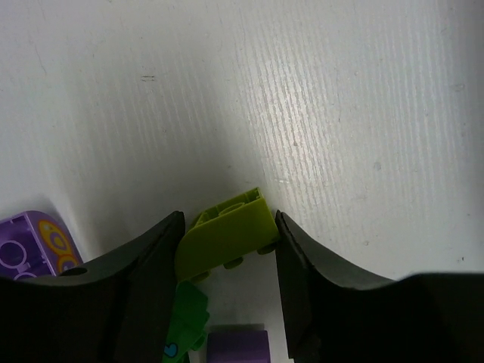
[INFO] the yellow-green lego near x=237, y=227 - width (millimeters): 42
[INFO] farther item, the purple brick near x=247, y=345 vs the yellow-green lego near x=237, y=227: purple brick
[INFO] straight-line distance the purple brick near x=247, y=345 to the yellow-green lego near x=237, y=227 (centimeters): 7.1
